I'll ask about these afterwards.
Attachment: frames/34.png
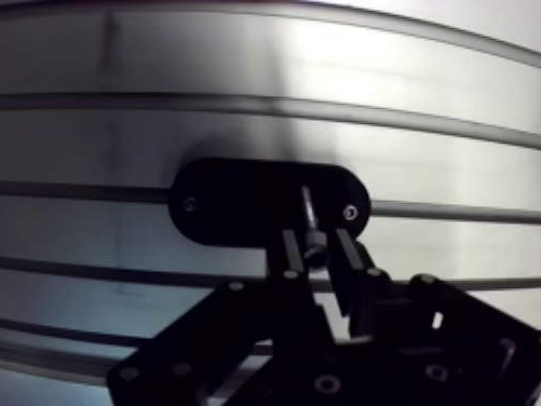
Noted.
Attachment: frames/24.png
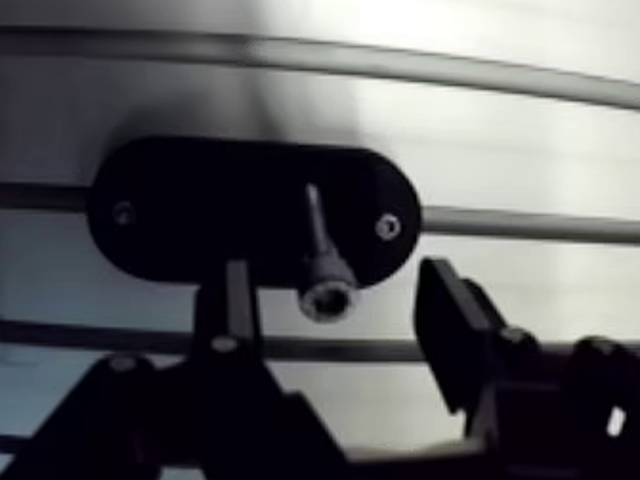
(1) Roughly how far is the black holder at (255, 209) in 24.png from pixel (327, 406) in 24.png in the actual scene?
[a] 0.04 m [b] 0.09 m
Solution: b
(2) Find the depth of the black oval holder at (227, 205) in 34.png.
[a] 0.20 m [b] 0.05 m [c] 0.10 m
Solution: a
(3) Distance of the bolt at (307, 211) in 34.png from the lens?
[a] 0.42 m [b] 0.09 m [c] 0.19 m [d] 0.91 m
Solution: c
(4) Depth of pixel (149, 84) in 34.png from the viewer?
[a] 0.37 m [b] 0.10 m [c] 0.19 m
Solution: c
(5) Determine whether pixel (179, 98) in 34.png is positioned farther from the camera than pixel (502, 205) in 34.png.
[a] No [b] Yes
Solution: a
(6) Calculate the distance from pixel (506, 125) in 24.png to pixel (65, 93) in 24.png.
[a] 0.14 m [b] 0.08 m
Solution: a
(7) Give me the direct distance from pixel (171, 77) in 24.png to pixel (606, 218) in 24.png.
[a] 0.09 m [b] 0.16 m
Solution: b
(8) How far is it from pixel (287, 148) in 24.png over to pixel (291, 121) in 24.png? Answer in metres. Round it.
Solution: 0.01 m.
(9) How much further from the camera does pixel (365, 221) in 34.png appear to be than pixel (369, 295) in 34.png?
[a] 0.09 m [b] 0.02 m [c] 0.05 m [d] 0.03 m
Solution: a
